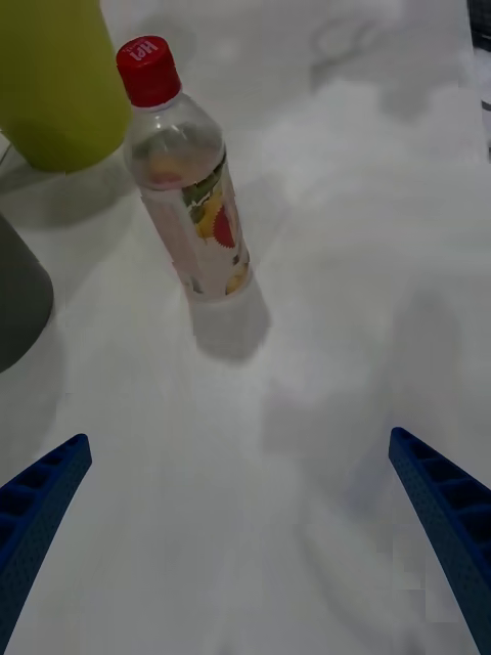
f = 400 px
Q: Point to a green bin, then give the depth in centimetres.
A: (x=56, y=83), 41 centimetres
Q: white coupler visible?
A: no
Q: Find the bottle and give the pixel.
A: (x=190, y=190)
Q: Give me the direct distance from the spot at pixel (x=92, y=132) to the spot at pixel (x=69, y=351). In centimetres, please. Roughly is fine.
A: 27
